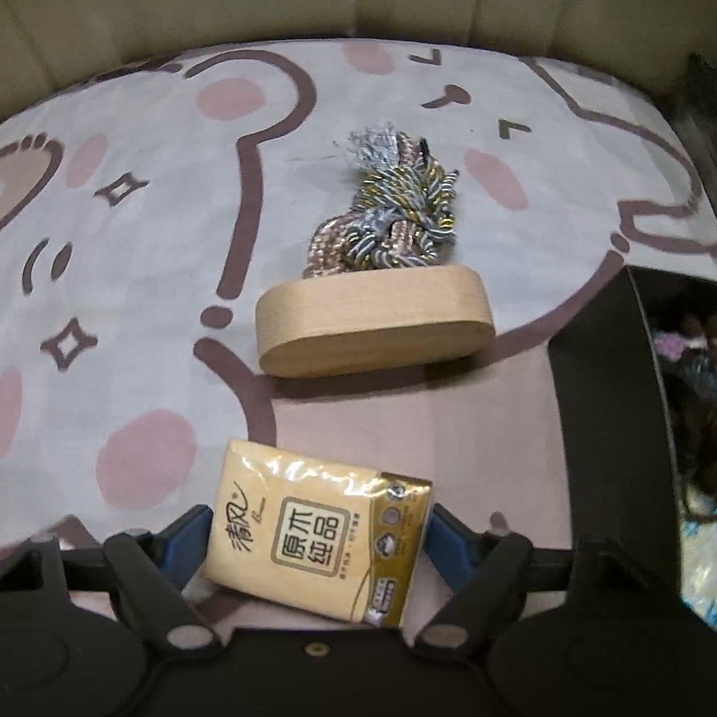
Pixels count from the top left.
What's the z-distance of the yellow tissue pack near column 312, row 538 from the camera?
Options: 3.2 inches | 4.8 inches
4.8 inches

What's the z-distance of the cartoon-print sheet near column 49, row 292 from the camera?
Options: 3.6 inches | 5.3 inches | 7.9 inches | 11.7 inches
7.9 inches

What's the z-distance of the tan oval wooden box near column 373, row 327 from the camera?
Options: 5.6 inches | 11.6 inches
5.6 inches

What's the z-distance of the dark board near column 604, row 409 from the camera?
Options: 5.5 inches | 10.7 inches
5.5 inches

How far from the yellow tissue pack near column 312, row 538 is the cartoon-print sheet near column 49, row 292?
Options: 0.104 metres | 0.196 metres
0.196 metres

